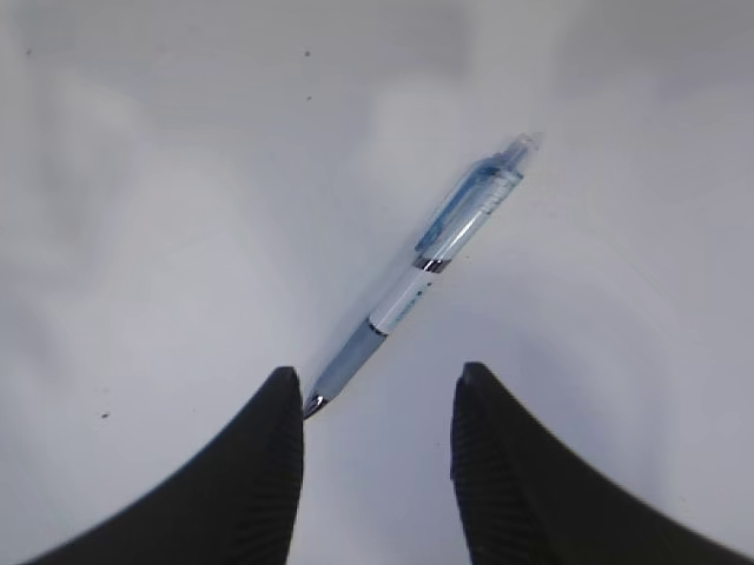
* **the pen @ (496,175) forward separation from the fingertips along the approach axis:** 4 in
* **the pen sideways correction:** right: 2 in
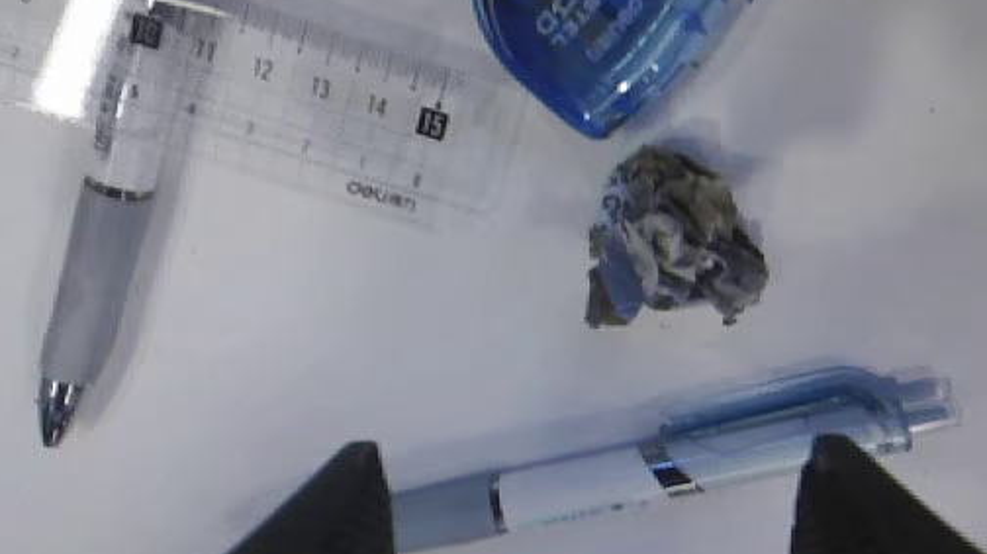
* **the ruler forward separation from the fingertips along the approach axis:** 3 in
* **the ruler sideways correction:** left: 2 in
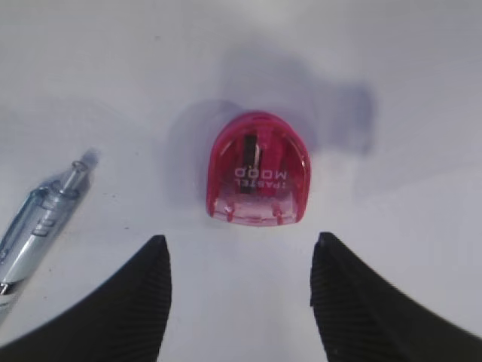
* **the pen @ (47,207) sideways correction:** left: 3 in
